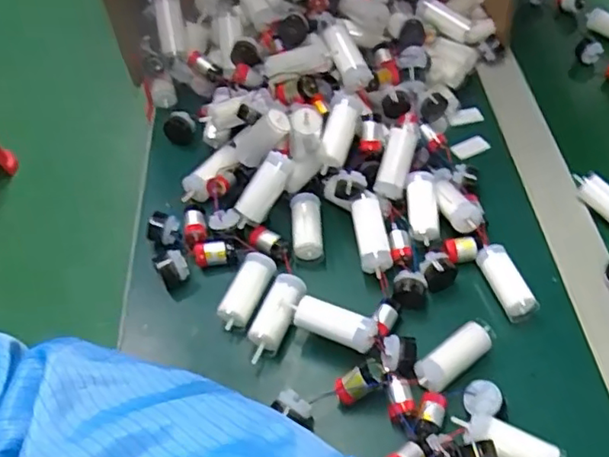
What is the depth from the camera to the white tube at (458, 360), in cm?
36.4
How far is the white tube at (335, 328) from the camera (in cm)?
36.1
